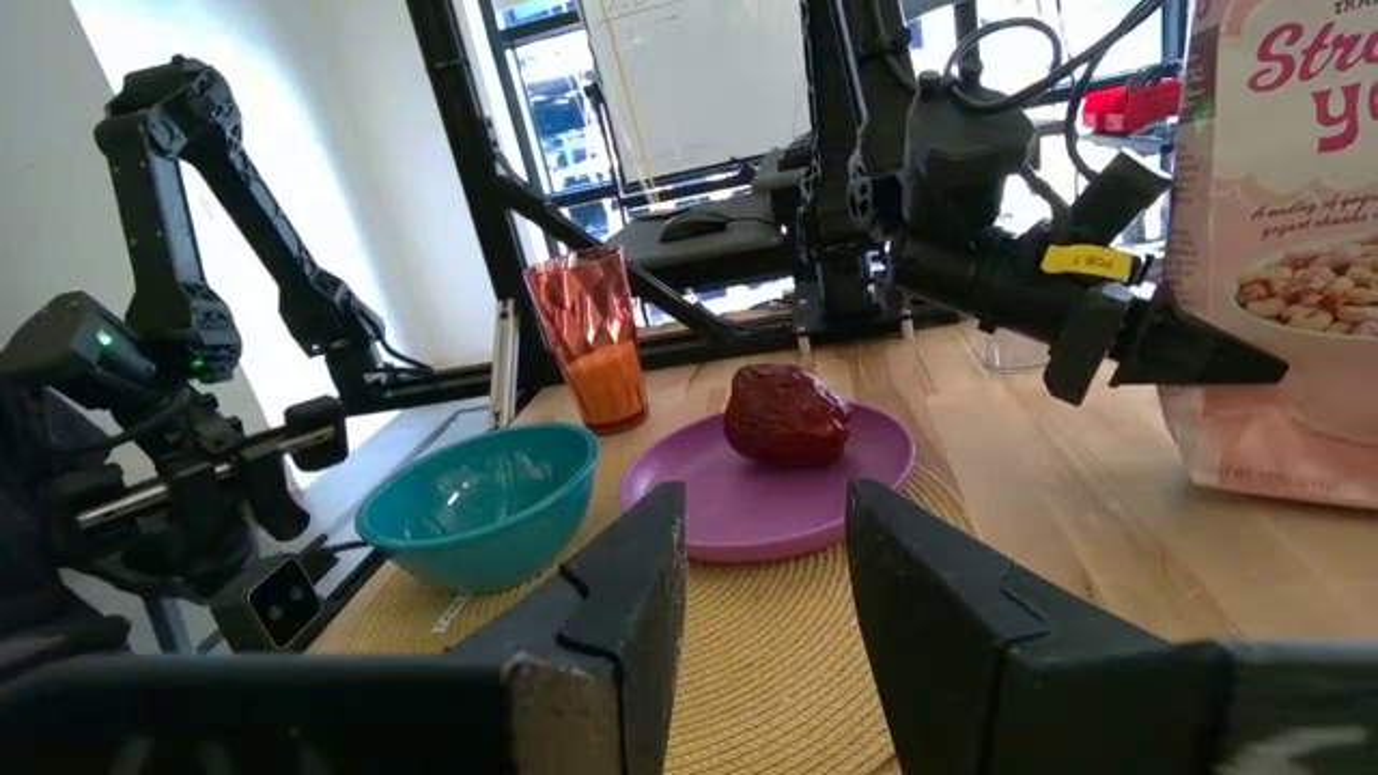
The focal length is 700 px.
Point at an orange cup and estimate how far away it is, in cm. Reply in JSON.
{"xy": [575, 283], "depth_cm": 59.1}
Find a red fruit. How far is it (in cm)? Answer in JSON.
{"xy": [786, 420], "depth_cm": 46.0}
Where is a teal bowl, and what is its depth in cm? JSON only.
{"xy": [500, 537], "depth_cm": 38.5}
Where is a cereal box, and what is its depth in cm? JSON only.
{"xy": [1275, 196], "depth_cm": 30.4}
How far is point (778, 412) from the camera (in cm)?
46.2
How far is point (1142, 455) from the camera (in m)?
0.439
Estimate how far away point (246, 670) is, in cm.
3.7
